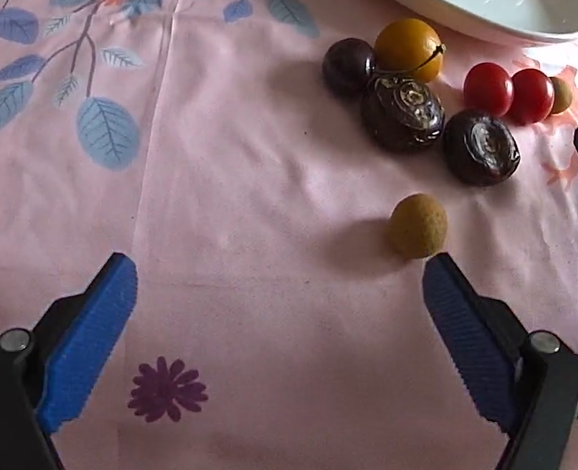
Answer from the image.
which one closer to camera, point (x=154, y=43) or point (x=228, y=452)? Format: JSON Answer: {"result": "point (x=228, y=452)"}
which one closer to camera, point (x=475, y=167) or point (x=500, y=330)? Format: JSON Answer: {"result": "point (x=500, y=330)"}
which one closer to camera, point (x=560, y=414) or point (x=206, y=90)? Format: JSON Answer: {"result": "point (x=560, y=414)"}
